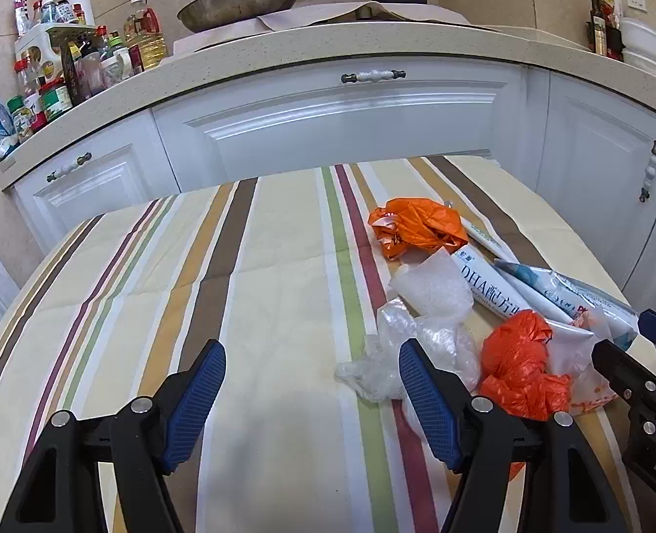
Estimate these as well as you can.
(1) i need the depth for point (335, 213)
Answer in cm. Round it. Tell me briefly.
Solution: Maybe 33 cm.
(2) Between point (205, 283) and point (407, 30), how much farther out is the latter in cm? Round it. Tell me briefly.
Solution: Around 13 cm deeper.
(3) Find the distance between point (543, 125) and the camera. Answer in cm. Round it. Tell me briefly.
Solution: I'd say 53 cm.
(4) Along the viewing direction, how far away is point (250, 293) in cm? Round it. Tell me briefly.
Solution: 25 cm.
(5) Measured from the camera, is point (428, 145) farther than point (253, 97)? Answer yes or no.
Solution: yes
